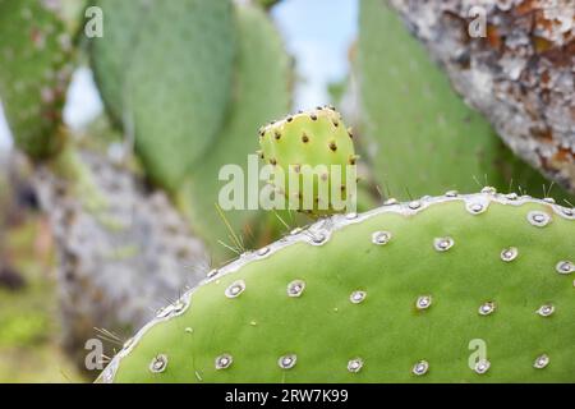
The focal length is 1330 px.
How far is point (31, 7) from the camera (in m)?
1.280
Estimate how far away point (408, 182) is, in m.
1.067
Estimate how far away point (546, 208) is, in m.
0.733
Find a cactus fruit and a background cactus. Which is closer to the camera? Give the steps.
Cactus fruit: pixel (311, 160), depth ≈ 75.5 cm
Background cactus: pixel (240, 132), depth ≈ 133.3 cm
Comparison: 75.5 < 133.3
Closer: cactus fruit
